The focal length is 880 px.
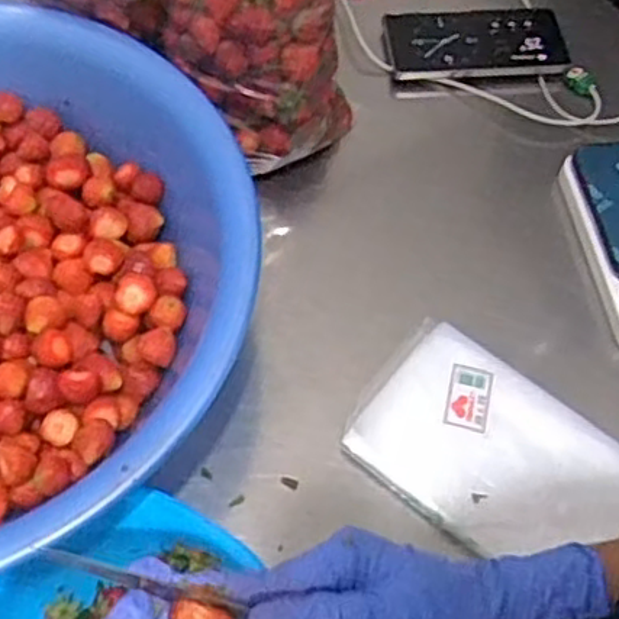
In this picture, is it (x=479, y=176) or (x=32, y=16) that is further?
(x=479, y=176)

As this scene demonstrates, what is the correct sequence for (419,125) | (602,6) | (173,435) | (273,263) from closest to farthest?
(173,435) → (273,263) → (419,125) → (602,6)

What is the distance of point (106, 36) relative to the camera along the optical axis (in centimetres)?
63.3

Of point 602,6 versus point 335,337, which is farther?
point 602,6

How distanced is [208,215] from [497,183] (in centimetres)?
27.6

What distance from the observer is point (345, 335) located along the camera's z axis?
0.672 metres

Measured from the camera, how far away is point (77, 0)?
630mm

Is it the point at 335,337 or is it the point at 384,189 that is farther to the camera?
the point at 384,189

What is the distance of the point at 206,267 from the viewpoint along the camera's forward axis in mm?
630

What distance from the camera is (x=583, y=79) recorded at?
80.3 cm

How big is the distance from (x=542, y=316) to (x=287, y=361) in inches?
8.16

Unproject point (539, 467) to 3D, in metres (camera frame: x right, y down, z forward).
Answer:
(0.154, 0.105, 0.602)

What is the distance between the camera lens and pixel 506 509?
23.04 inches

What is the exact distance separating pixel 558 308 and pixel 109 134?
375 millimetres

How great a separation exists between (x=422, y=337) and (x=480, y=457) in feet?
0.312

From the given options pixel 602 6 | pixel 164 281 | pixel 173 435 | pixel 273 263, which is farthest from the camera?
pixel 602 6

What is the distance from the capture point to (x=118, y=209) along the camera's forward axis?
645mm

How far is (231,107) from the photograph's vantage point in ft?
2.161

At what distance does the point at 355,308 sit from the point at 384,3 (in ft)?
1.097

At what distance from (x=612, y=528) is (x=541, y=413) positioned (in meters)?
0.088

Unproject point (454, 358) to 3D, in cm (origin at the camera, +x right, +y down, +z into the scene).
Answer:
(10.4, 3.5, 63.7)

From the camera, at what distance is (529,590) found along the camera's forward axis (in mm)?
370

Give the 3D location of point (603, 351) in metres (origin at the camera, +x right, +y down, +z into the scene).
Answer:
(0.225, 0.032, 0.678)
